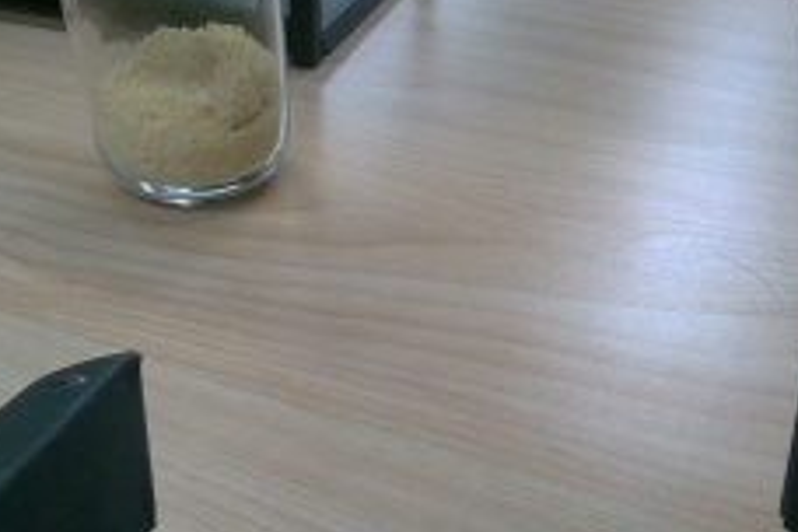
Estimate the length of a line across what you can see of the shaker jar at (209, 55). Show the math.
Physical size ≈ 5.6 cm
Edges: (83, 66), (285, 49)
Apparent size = √((285 − 83)² + (66 − 49)²) = 203 px
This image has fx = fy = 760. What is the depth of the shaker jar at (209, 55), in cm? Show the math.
Depth = focal length × physical size ÷ apparent size = 760 × 5.6 ÷ 203 = 21.0 cm
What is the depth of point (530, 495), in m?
0.160
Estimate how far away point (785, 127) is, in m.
0.297
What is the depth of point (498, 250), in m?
0.227
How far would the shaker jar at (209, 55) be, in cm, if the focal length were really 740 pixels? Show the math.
Depth = focal length × physical size ÷ apparent size = 740 × 5.6 ÷ 203 = 20.4 cm
